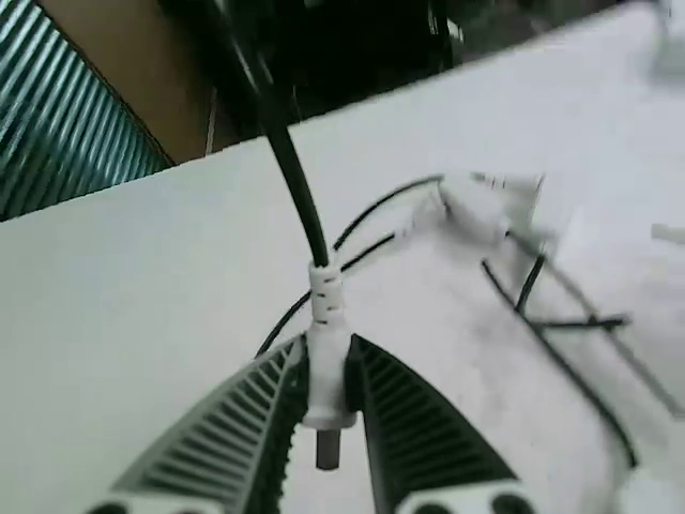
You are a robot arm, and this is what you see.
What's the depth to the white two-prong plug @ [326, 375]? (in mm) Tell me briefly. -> The white two-prong plug @ [326, 375] sits 124 millimeters from the camera.
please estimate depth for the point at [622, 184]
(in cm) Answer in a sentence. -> From the lens, the point at [622, 184] is about 31.1 centimeters away.
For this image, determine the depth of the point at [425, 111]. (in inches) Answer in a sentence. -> In camera coordinates, the point at [425, 111] has a depth of 15.9 inches.
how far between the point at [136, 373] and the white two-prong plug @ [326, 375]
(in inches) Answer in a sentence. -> A string stretched from the point at [136, 373] to the white two-prong plug @ [326, 375] would measure 10.1 inches.
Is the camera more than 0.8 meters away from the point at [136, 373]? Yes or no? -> no
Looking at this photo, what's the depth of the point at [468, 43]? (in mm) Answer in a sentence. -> Measured from the camera, the point at [468, 43] is 1574 millimeters away.
